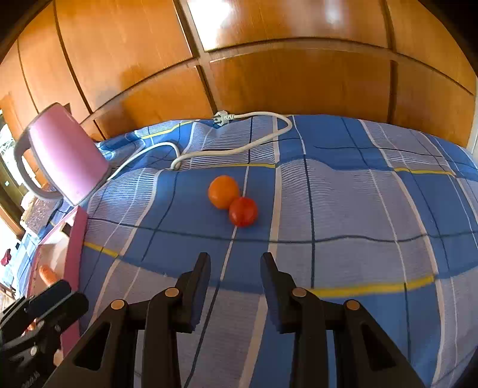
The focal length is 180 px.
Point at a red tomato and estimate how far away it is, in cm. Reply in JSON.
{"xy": [243, 209], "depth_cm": 17.4}
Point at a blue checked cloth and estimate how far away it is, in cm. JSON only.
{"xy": [367, 210], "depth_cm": 15.4}
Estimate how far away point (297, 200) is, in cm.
18.2
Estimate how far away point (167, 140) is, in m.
0.377
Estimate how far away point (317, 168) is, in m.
0.193
